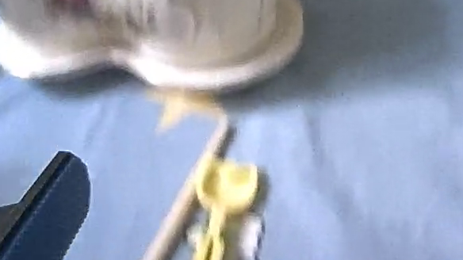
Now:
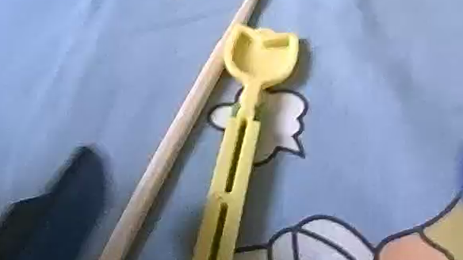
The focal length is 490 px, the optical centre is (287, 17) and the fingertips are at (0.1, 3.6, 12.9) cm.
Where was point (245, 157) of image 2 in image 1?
out of view
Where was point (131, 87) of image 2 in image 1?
[120, 209]
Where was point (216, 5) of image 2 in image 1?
[190, 140]
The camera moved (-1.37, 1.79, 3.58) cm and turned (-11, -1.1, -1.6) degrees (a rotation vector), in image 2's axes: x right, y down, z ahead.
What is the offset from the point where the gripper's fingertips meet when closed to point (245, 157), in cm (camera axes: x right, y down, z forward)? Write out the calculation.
In image 1: out of view, so can't triangulate
Depth by eye ≈ 13.7 cm
Right of the camera ≈ -1.2 cm
Down from the camera ≈ 4.1 cm
From the fingertips = (right, down, depth) - fingertips = (-1.2, 4.1, 13.7) - (0.1, 3.6, 12.9) = (-1.3, 0.5, 0.8) cm
Would the fingertips close on that exact spot? maybe
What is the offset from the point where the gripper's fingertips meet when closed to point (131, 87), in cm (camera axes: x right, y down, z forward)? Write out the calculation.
In image 1: (120, 209)
Lens distortion: too large to triangulate
Depth by eye ≈ 16.3 cm
Right of the camera ≈ -5.4 cm
Down from the camera ≈ 2.4 cm
From the fingertips = (right, down, depth) - fingertips = (-5.4, 2.4, 16.3) - (0.1, 3.6, 12.9) = (-5.5, -1.2, 3.4) cm
Would the fingertips close on that exact spot? no
